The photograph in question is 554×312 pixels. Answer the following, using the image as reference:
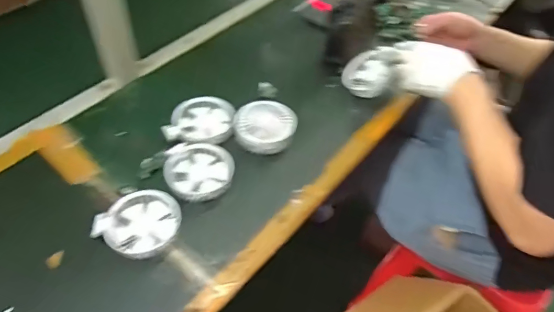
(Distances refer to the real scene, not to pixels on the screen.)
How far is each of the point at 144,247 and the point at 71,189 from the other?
226 millimetres

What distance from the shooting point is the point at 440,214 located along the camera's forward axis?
754 mm

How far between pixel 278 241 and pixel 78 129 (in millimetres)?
362

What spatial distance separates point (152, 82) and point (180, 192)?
216 millimetres

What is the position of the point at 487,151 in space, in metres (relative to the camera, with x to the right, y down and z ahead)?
(0.276, -0.007, 0.552)

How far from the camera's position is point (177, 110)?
2.214 feet

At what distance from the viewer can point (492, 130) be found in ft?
1.818

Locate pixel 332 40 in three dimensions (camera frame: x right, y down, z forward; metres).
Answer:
(0.100, -0.210, 0.763)

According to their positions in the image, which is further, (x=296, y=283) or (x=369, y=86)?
(x=296, y=283)

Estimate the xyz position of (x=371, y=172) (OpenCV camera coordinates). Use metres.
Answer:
(0.290, 0.051, 1.293)

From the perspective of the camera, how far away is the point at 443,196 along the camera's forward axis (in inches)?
29.15

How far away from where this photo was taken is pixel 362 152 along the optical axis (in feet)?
2.233

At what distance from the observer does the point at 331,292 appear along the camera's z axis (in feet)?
4.325

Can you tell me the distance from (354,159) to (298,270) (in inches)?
27.59

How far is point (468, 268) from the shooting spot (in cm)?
75.7

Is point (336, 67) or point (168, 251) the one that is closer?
point (168, 251)

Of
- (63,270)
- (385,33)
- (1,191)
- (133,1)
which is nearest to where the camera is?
(63,270)

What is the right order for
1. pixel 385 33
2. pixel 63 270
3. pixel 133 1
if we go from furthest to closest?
pixel 133 1 > pixel 385 33 > pixel 63 270

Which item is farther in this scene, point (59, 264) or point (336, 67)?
point (336, 67)

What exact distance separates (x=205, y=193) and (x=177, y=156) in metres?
0.072

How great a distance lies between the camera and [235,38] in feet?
2.675

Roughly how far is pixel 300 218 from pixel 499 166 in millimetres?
269

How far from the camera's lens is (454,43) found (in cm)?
80.7
